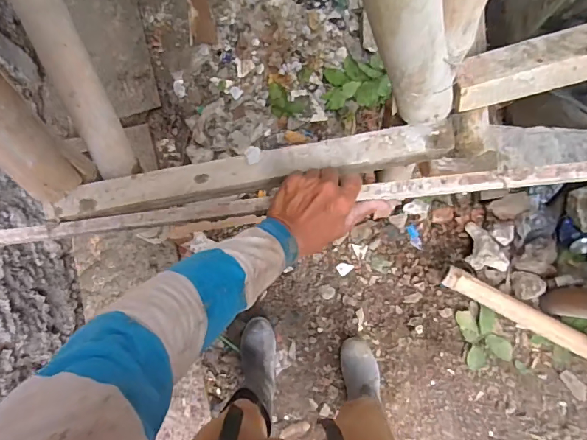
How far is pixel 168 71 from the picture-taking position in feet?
4.613

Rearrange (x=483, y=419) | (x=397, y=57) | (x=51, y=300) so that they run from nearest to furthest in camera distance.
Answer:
(x=397, y=57) → (x=51, y=300) → (x=483, y=419)

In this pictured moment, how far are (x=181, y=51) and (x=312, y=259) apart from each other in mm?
803

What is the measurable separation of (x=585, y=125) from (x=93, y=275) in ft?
4.374

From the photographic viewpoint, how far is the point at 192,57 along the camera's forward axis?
1.420 m

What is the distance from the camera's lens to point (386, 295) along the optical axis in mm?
1319

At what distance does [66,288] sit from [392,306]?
37.32 inches

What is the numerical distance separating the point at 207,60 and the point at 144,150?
37.0 cm

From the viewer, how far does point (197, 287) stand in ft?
1.242

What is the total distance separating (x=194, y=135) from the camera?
4.546 ft

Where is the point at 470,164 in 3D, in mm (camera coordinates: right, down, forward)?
(301, -95, 772)

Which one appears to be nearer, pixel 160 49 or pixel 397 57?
pixel 397 57

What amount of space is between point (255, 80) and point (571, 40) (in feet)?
3.449

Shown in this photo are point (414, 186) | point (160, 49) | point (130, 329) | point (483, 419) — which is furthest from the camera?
point (160, 49)

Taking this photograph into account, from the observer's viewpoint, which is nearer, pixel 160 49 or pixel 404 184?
pixel 404 184

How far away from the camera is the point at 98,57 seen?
134.9 cm

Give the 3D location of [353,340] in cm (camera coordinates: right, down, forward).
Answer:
(17.0, 34.9, 126.5)

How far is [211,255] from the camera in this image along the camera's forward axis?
418 millimetres

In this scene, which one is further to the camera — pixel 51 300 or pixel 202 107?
pixel 202 107

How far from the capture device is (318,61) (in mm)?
1432

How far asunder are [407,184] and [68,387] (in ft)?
1.348

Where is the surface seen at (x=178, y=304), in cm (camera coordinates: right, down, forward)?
(-9.3, 6.8, 34.4)

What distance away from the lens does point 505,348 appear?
128.7cm
